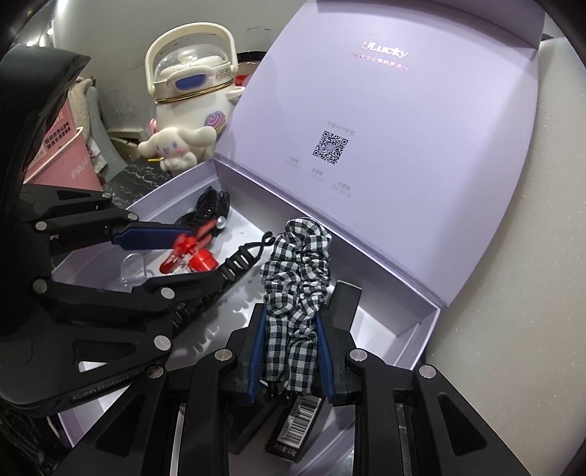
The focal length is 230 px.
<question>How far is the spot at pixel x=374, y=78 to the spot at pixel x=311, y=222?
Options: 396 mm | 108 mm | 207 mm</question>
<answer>108 mm</answer>
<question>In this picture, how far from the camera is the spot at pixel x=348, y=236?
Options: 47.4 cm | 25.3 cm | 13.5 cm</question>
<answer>13.5 cm</answer>
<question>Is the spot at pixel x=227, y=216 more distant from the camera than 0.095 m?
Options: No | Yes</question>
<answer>Yes</answer>
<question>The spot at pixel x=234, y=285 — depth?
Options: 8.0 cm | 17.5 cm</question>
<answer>17.5 cm</answer>
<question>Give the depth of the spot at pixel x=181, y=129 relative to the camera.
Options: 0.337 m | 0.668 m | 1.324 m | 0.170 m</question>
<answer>0.170 m</answer>
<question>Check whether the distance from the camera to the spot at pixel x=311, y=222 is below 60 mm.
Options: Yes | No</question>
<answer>No</answer>
